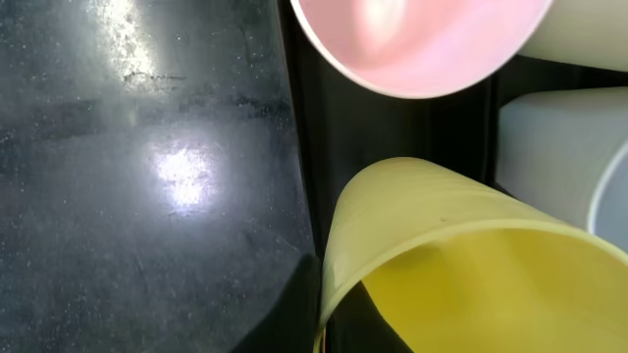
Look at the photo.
### What is the true 3D distance from the spot at pixel (x=497, y=60) to the spot at pixel (x=140, y=86)? Answer in a sentence.
My estimate is 158 mm.

### I need to know: is the spot at pixel (x=497, y=60) nearer the camera than the spot at pixel (x=96, y=104) is? (yes/no)
Yes

### Depth order question: does the spot at pixel (x=499, y=291) come after the spot at pixel (x=201, y=75) going away from the camera? (yes/no)
No

